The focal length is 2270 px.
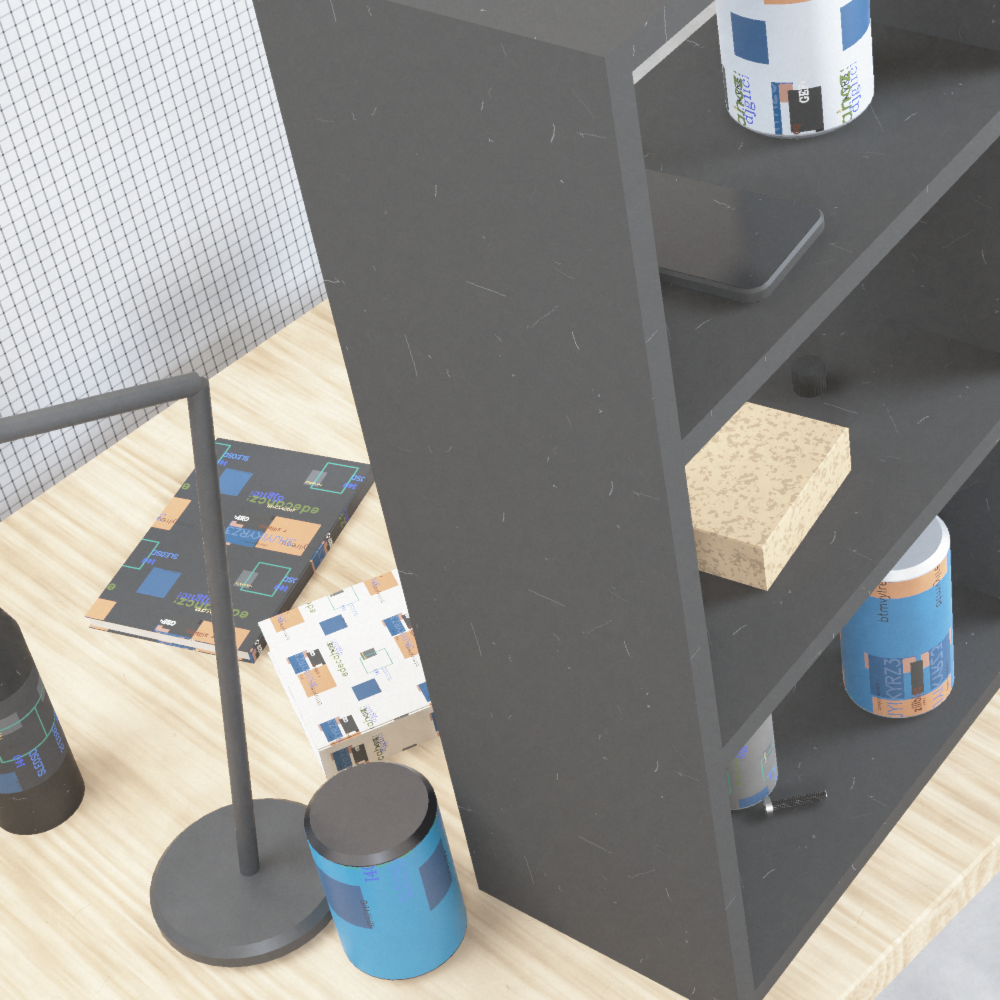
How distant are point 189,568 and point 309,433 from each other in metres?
0.161

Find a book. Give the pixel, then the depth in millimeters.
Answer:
[263, 545], 1562 millimeters

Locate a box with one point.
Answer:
[762,490]

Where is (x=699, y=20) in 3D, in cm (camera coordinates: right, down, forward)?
(31.0, -74.5, 352.4)

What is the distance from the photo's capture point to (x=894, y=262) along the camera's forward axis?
1290mm

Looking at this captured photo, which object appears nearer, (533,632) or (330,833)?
(533,632)

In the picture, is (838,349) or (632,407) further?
(838,349)

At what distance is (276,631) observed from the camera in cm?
147.0

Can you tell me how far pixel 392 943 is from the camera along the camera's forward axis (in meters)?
1.257

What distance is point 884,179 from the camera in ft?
3.558

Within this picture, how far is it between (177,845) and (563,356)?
1.752ft

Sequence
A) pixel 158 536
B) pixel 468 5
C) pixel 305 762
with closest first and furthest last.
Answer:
pixel 468 5 < pixel 305 762 < pixel 158 536

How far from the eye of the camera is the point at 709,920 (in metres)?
1.176

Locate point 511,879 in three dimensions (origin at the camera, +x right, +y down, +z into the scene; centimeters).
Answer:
(0.7, 21.6, 129.0)

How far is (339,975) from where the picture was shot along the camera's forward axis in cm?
129.3

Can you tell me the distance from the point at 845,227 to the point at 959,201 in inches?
7.66

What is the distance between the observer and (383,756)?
1411 mm

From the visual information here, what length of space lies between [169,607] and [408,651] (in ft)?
0.624

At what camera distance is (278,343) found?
5.746ft
